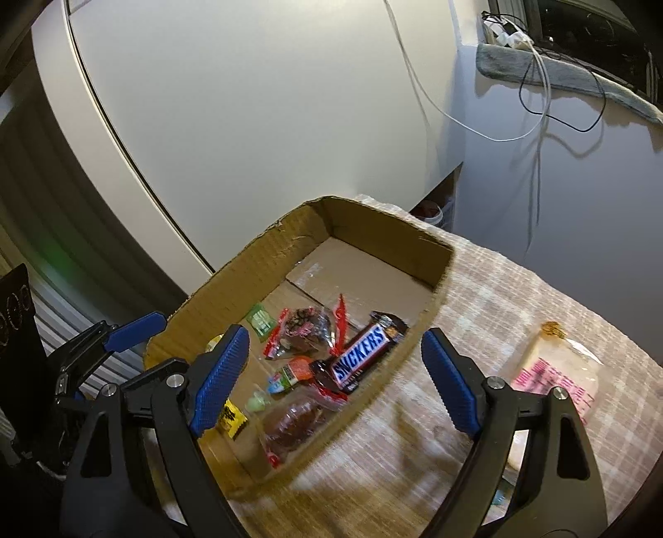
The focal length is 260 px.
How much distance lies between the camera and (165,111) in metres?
0.161

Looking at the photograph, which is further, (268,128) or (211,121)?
(268,128)

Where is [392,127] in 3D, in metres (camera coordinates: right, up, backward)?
(0.094, 0.215, -0.358)

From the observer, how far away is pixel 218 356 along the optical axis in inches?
3.31

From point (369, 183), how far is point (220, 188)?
234 mm

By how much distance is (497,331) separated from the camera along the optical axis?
0.184m

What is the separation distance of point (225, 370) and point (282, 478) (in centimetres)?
11.4

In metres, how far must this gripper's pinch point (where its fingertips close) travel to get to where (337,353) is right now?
0.070

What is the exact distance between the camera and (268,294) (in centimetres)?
27.4

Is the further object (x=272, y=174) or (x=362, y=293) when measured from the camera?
(x=272, y=174)

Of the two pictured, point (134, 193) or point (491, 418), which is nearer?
point (491, 418)

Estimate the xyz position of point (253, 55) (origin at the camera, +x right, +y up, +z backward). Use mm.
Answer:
(-79, 207, -183)

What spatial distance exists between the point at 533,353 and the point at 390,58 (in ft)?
1.321

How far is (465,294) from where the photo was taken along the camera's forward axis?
0.217 metres

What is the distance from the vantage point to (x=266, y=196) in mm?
280

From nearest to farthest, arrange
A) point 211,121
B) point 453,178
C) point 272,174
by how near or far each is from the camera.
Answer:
point 211,121 → point 272,174 → point 453,178

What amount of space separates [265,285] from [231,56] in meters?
0.246

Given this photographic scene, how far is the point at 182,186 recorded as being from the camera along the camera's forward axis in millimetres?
207

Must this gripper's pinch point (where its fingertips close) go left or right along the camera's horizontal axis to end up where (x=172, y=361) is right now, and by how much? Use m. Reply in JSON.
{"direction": "left", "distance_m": 0.088}

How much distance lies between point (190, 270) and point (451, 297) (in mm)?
267

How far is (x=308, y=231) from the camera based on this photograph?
285mm

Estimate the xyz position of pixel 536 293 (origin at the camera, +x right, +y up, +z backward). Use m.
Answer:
(0.199, -0.030, -0.189)

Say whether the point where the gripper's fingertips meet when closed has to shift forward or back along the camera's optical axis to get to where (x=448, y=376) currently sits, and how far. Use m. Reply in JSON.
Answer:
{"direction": "back", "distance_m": 0.049}

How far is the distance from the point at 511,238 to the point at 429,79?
487 mm

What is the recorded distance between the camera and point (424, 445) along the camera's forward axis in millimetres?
144

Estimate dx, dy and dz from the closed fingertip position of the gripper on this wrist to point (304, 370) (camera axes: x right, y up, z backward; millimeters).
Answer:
(-24, -51, -62)

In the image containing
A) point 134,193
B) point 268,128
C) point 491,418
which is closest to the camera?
point 491,418
